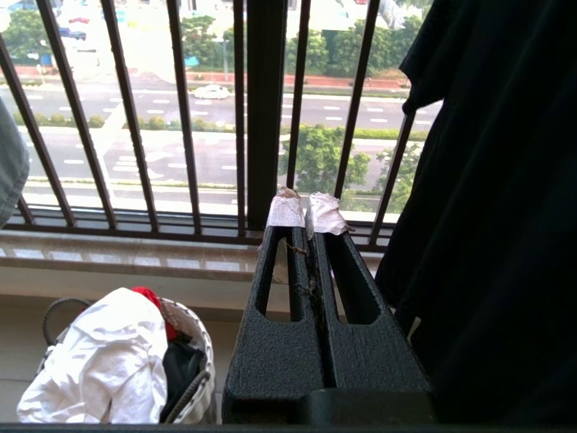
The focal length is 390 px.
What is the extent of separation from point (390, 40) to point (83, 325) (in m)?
0.905

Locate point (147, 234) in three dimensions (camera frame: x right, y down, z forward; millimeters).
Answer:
(-475, 62, 1291)

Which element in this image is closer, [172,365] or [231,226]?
[172,365]

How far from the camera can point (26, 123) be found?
1069 mm

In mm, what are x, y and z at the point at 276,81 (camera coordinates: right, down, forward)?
(-29, -333, 959)

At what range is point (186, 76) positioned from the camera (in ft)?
3.223

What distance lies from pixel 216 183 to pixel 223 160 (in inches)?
3.68

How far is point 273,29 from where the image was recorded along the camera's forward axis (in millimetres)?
877

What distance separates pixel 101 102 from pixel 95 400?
751 millimetres

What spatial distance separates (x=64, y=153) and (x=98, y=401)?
30.31 inches

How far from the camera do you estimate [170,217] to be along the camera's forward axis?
4.304 ft

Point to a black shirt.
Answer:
(533, 198)

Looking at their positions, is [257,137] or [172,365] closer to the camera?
[172,365]

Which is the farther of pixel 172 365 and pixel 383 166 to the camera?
pixel 383 166

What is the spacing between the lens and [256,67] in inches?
36.78

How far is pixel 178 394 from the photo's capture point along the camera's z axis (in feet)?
2.396

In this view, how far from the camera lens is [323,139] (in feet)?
3.545

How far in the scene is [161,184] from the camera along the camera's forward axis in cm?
123.7
